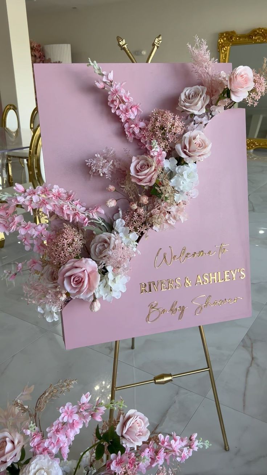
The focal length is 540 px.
What's the physical length of the gold easel?
=> approx. 1.59 m
In the actual world, the dried pampas sprig seen at x=52, y=395 is how far from the gold chair seen at x=36, y=159?
=> approx. 2.43 m
Depth reading at the dried pampas sprig seen at x=52, y=395?
=> approx. 1.47 m
